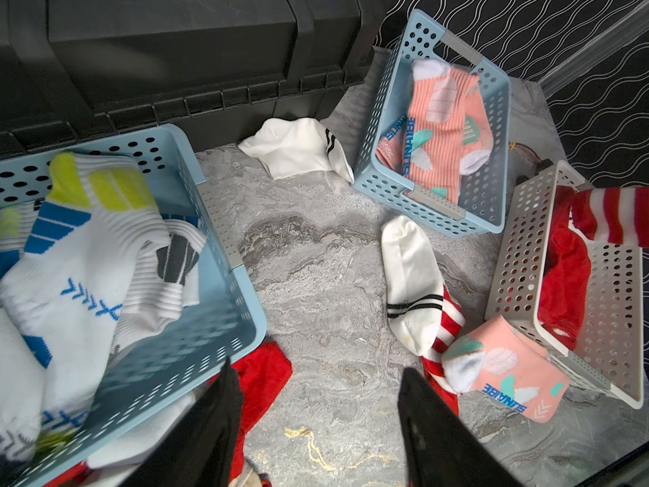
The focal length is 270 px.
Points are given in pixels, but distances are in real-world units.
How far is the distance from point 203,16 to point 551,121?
77.9cm

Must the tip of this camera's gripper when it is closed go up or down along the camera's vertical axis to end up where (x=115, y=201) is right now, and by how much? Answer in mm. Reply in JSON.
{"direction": "up", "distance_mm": 77}

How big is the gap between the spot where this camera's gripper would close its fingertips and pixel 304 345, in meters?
0.24

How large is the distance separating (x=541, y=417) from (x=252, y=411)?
407mm

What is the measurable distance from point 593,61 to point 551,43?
12.4cm

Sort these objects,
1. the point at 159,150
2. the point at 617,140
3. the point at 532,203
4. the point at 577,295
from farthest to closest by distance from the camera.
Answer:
the point at 617,140 → the point at 532,203 → the point at 577,295 → the point at 159,150

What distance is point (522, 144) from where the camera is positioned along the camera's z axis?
0.57 m

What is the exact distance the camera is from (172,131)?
0.24m

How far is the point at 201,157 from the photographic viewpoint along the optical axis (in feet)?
1.10

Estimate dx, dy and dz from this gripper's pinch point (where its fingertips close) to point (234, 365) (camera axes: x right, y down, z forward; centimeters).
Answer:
(-9.0, 6.9, 18.2)

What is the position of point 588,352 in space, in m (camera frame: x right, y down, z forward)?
(0.434, 0.166, 0.460)

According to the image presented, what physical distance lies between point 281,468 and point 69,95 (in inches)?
13.98

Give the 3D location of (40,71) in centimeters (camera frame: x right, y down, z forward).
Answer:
(-17.0, -9.6, 15.6)

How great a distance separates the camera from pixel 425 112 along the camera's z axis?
0.41 m

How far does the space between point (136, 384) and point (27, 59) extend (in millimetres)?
248

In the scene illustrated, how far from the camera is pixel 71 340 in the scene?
0.21 meters

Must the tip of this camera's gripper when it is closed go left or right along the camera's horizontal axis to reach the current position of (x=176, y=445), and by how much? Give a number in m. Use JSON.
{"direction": "left", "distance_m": 0.033}

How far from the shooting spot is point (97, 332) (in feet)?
0.70

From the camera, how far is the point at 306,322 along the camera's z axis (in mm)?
335

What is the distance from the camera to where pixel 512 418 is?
0.40 metres

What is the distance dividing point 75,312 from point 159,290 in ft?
0.20

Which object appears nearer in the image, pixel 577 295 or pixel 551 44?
pixel 577 295

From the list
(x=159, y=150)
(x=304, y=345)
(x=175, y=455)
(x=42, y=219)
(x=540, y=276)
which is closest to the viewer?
(x=175, y=455)

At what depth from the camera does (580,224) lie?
417mm

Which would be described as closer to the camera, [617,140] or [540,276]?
[540,276]

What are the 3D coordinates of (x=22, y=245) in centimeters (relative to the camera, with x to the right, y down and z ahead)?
(-24.8, 0.2, 22.0)
